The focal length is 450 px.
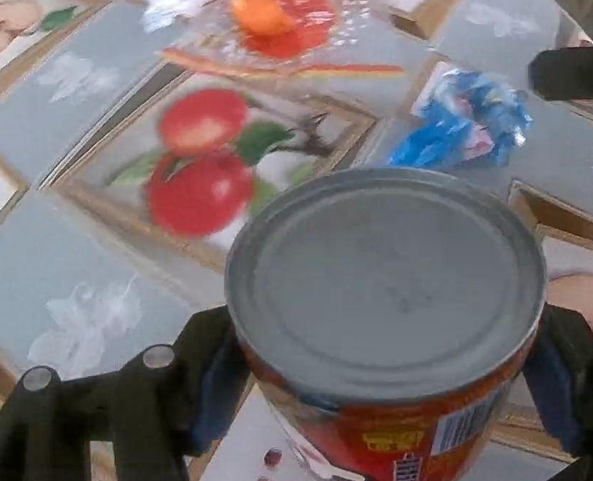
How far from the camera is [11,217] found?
7.48 inches

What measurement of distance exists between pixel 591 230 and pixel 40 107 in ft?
1.040

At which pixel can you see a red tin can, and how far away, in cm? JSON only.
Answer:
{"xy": [386, 330], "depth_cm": 8.0}

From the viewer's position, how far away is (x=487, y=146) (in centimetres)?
18.3

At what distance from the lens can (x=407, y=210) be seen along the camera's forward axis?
0.096m

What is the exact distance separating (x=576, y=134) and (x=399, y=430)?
234 mm

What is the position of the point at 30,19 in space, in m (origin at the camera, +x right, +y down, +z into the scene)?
(-0.204, -0.144, 0.253)

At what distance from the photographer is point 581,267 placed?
19.1 centimetres

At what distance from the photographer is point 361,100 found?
0.232 metres

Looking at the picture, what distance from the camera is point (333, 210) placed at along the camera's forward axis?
0.327ft

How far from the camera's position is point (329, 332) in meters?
0.082

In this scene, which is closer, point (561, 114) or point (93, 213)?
point (93, 213)

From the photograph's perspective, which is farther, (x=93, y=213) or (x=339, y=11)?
(x=339, y=11)

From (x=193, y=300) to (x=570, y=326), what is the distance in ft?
0.462

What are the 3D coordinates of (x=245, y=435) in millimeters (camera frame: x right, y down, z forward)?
(-22, 75, 159)

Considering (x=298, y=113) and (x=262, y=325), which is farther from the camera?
(x=298, y=113)

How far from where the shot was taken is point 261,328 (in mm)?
85

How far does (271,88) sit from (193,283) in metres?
0.115
